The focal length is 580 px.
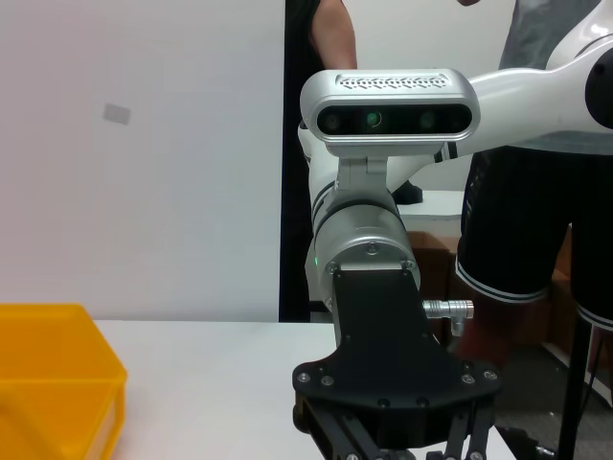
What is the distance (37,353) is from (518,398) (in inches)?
74.24

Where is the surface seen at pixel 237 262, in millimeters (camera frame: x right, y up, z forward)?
(-84, -39, 774)

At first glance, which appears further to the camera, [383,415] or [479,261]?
[479,261]

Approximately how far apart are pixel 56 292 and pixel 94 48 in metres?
0.310

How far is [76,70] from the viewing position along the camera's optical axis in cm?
70.1

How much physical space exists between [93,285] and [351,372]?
0.594m

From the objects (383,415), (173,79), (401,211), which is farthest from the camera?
(401,211)

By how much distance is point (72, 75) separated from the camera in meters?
0.702

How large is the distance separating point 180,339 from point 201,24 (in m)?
0.380

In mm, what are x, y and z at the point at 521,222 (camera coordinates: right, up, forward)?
(441, 20, 1168)

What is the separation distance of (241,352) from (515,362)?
1888 millimetres

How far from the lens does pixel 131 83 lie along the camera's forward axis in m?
0.711

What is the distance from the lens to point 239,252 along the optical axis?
77.1cm

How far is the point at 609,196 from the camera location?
1.058m

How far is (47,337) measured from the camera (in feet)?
1.501

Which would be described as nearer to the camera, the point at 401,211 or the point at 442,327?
the point at 401,211

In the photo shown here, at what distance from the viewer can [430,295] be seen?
2.623m

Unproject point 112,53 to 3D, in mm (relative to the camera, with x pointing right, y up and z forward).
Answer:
(-223, 214, 701)

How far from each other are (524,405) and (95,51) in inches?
70.71

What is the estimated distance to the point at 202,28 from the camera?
0.706 meters

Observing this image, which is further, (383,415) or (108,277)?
(108,277)

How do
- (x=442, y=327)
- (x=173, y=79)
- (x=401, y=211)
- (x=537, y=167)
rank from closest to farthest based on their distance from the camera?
(x=173, y=79)
(x=537, y=167)
(x=401, y=211)
(x=442, y=327)

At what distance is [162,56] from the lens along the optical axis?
70.8cm
